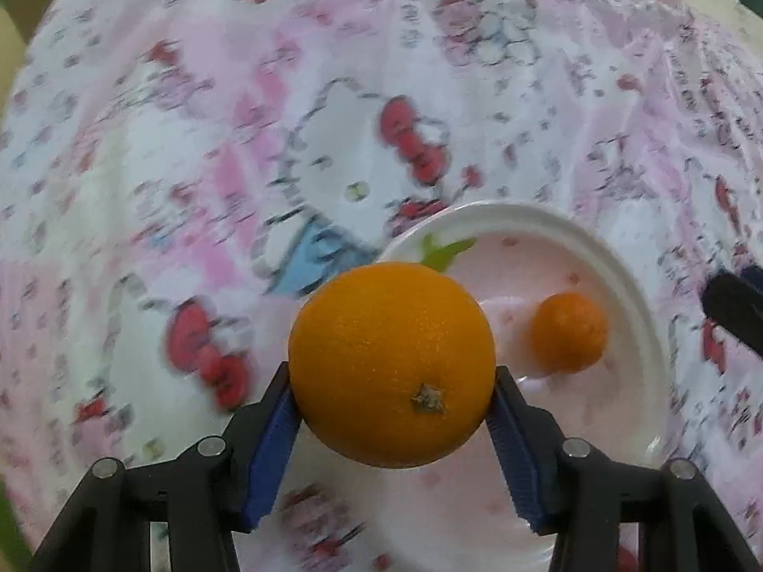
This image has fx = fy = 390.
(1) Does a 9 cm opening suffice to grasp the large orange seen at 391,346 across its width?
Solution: yes
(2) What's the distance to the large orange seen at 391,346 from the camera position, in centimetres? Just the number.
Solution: 9.0
